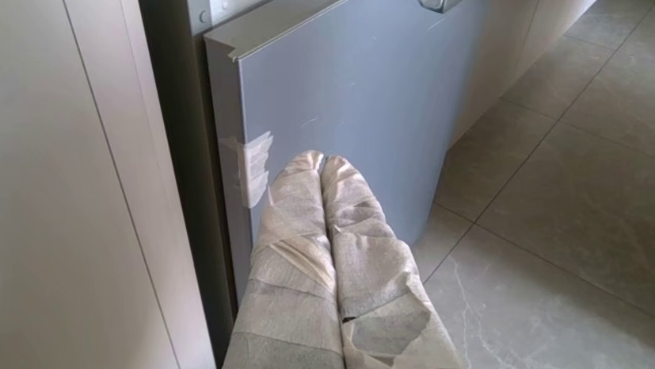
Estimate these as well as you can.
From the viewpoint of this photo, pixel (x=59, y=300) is 50.2 centimetres away.
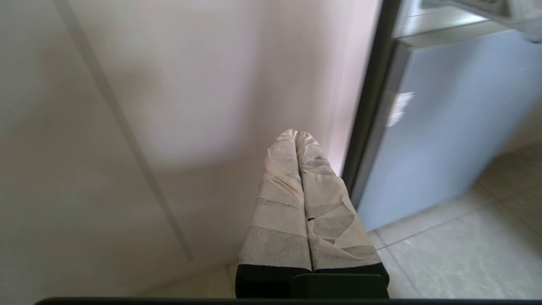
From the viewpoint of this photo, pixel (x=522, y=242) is 105.0 centimetres away.
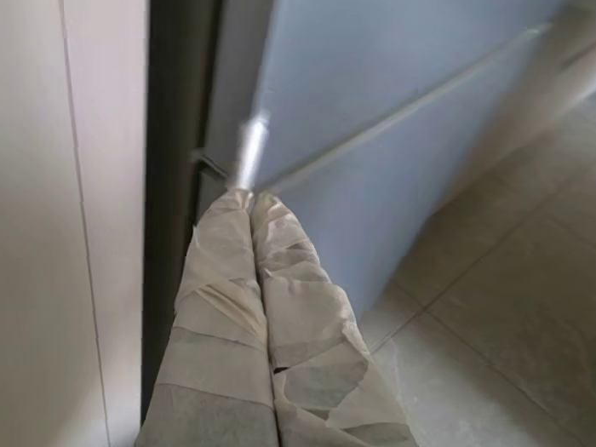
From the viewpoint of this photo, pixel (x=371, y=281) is 111.8 centimetres away.
